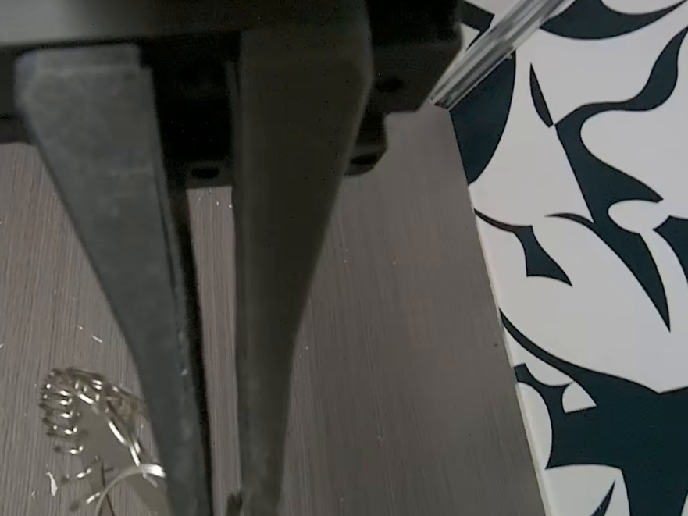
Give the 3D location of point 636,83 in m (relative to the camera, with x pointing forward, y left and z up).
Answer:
(0.689, -0.317, 0.184)

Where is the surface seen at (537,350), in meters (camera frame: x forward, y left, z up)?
(0.723, -0.230, -0.110)

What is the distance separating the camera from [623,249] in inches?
26.31

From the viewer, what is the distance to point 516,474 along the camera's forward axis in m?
0.636

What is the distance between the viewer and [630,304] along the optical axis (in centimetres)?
65.0

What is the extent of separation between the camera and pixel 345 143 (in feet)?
0.277

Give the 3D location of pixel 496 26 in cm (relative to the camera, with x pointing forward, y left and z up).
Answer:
(82.7, -20.5, 30.9)

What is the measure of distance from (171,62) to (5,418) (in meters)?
0.381

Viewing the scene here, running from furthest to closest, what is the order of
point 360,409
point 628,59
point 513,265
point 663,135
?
point 513,265 > point 628,59 > point 663,135 > point 360,409

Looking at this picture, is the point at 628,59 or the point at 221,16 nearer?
the point at 221,16

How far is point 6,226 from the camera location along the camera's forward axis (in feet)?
1.337

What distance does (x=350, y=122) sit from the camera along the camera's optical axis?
0.084 metres

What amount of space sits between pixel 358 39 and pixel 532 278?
27.80 inches

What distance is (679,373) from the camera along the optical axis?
60.3 cm

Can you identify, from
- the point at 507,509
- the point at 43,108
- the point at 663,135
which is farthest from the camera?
the point at 663,135

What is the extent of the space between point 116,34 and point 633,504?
67.9 cm

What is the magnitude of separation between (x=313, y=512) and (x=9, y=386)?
11.04 inches

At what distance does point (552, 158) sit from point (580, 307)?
0.186m

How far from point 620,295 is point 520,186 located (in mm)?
192

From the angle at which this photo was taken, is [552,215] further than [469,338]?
Yes

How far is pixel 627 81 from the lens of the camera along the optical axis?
0.698 m

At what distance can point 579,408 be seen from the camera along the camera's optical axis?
0.672 metres

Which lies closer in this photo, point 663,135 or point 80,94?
point 80,94
